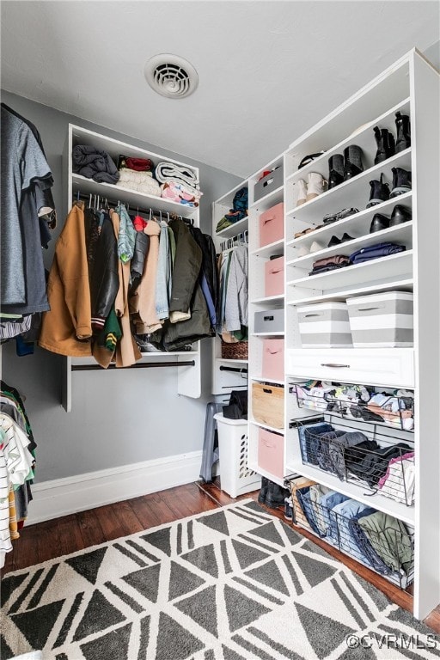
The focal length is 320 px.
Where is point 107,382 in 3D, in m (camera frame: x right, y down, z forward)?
(-0.75, 0.35, 2.17)

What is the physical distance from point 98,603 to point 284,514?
3.51 ft

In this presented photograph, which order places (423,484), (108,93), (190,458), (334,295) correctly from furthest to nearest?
(190,458)
(108,93)
(334,295)
(423,484)

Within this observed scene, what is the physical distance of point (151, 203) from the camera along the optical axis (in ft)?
7.02

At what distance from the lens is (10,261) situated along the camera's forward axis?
3.30ft

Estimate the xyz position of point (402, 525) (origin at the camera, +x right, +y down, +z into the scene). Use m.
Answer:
(0.81, 0.87, 1.45)

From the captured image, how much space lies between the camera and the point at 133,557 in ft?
5.04

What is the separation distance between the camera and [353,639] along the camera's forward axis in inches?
43.6

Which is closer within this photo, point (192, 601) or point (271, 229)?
point (192, 601)

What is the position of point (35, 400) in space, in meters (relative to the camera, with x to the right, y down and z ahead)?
(-1.10, 0.42, 1.93)

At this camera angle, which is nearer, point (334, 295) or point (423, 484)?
point (423, 484)

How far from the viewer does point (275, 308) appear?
7.59 ft

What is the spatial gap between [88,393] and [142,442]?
1.69 feet

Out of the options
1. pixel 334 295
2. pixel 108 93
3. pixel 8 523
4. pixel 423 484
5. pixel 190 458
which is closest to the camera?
pixel 8 523

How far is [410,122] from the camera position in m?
1.33

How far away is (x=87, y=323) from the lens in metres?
1.58

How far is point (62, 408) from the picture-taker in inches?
79.5

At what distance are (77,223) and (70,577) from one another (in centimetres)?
166

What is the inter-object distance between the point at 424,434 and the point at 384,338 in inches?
15.6

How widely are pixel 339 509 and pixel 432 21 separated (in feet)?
7.68

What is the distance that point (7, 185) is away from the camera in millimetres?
1028

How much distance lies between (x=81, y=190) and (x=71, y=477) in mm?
1760

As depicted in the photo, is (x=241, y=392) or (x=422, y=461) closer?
(x=422, y=461)
